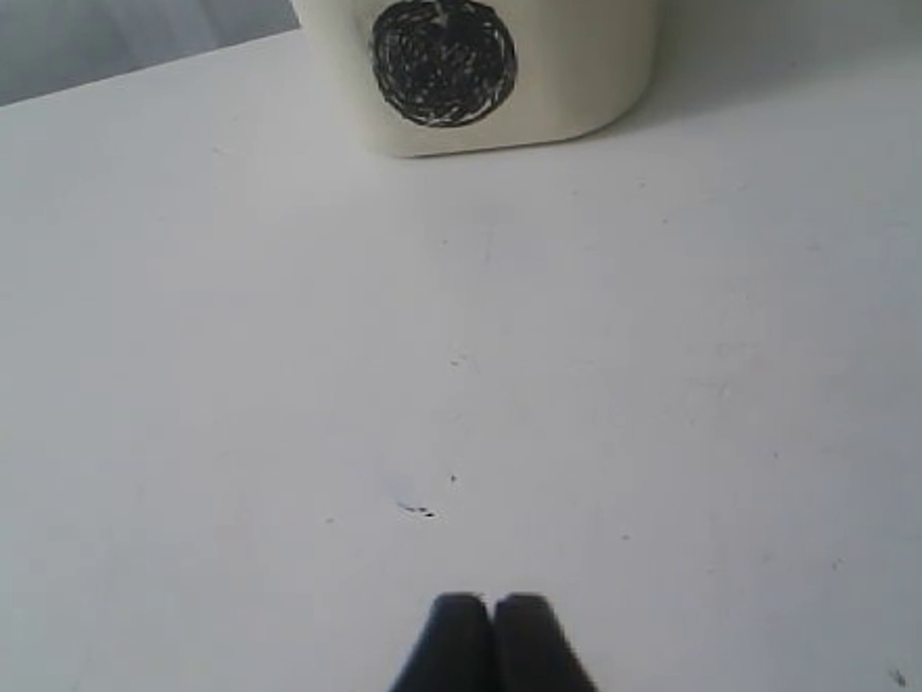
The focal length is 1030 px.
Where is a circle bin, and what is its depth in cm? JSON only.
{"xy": [586, 47], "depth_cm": 44.7}
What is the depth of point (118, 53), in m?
0.753
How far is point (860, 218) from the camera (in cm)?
38.9
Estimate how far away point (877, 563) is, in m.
0.272
